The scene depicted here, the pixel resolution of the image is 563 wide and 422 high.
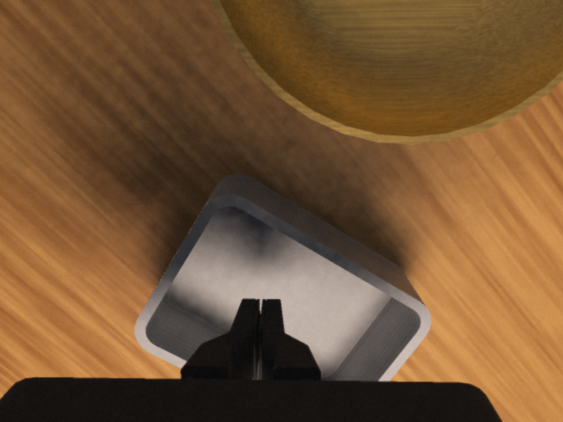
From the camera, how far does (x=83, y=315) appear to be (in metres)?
0.227

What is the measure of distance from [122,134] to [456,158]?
0.155 m

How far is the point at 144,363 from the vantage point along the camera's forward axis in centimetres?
23.6

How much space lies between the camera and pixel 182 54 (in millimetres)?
191

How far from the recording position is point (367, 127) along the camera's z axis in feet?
0.550

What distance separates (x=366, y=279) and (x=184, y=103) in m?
0.111

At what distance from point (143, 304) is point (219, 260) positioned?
0.047 metres

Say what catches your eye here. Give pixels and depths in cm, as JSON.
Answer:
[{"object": "tray", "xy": [291, 273], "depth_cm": 21.8}]

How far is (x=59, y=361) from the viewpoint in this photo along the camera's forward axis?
23.5 centimetres

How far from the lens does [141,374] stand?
238 millimetres

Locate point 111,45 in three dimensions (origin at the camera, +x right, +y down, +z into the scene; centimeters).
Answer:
(-7.3, -7.1, 19.0)

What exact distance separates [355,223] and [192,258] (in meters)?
0.082

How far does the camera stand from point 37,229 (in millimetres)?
213

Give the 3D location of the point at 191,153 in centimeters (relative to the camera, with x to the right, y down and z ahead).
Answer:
(-4.1, -2.7, 20.4)

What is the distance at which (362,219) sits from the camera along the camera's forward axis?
0.701 feet
